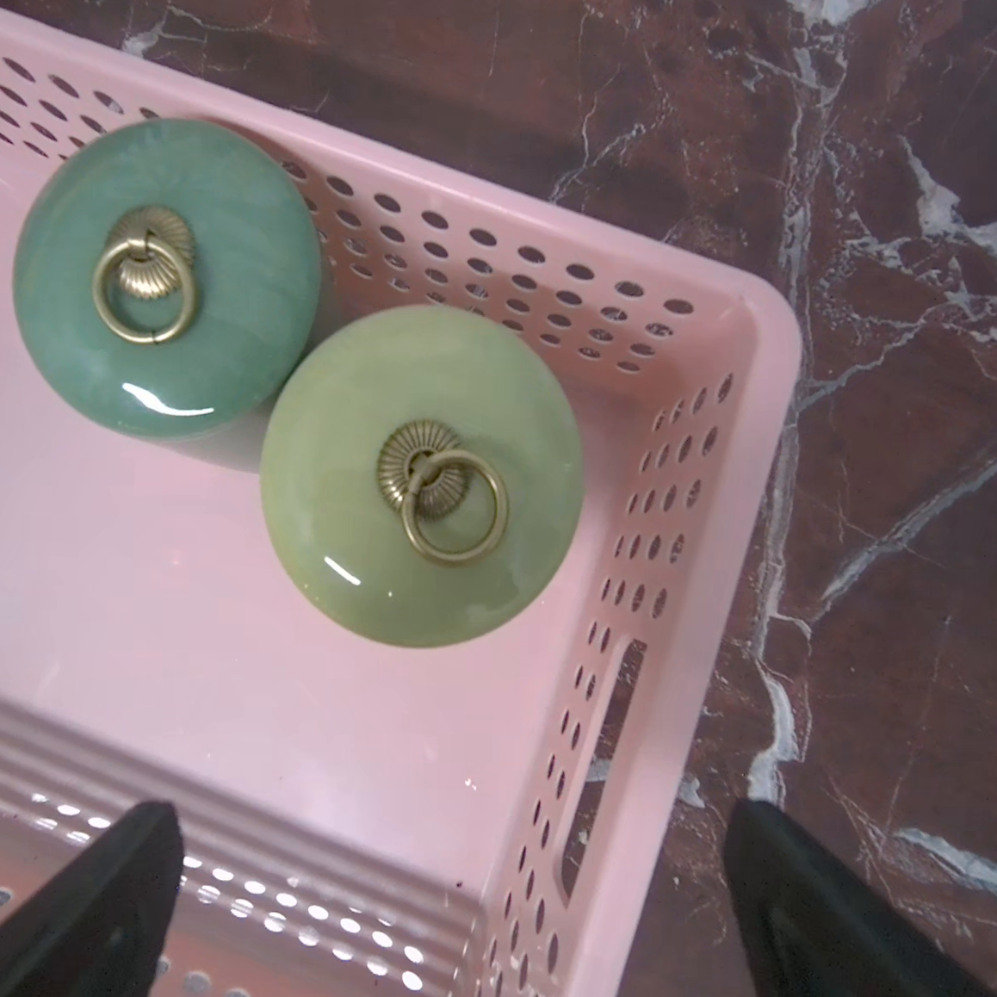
In this photo, is the gripper on the right or the left side of the green tea canister at pixel (166, 366)?
A) right
B) left
Answer:
A
To reach the pink perforated basket at pixel (760, 340), which way would the green tea canister at pixel (166, 366) need to slide across the image, right or left?
A) left
B) right
Answer:
B
Relative to the yellow-green tea canister at pixel (354, 544), is the green tea canister at pixel (166, 366) on the left or the right in the image?
A) right
B) left
Answer:
B
Would advancing the gripper 40 millimetres along its pointing direction leave the fingertips short of the point level with the pink perforated basket at pixel (760, 340)?
A) No
B) Yes
Answer:
B
